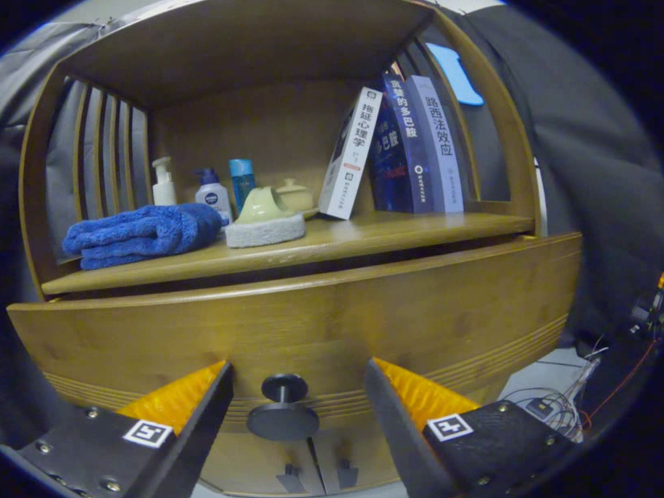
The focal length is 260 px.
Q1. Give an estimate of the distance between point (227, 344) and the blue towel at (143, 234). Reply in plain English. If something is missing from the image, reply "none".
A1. They're about 17 centimeters apart.

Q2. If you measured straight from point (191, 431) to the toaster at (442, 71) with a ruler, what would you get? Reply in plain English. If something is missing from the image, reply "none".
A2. none

